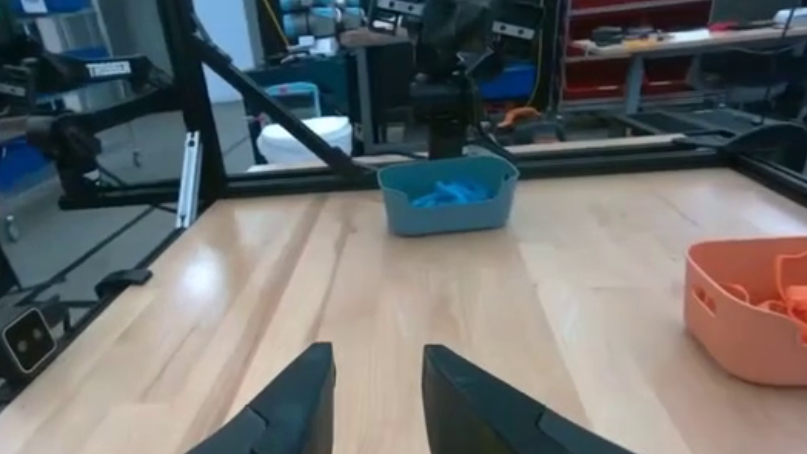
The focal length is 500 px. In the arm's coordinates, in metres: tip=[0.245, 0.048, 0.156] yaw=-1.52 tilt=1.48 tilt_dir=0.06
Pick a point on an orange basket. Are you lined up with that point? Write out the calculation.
Orange basket: at (767, 347)
Spot straight below the gripper: below the image
Gap right in the image ≈ 0.229 m
Gap up in the image ≈ 0.156 m
Image right, in the arm's axes = (cos(yaw), sin(yaw)) = (cos(-1.52), sin(-1.52)) = (0.051, -0.999)
Image up, in the arm's axes = (-sin(yaw), cos(yaw)) = (0.999, 0.051)
Move = gap right × image right + gap up × image up = 0.229 × (0.051, -0.999) + 0.156 × (0.999, 0.051) = (0.168, -0.221) m
Goal = tip + move = (0.245, 0.048) + (0.168, -0.221) = (0.413, -0.173) m
Length of the move = √(0.168² + (-0.221)²) = 0.278 m
Lined up (within 0.02 m)? 0.278 ≥ 0.02, so no
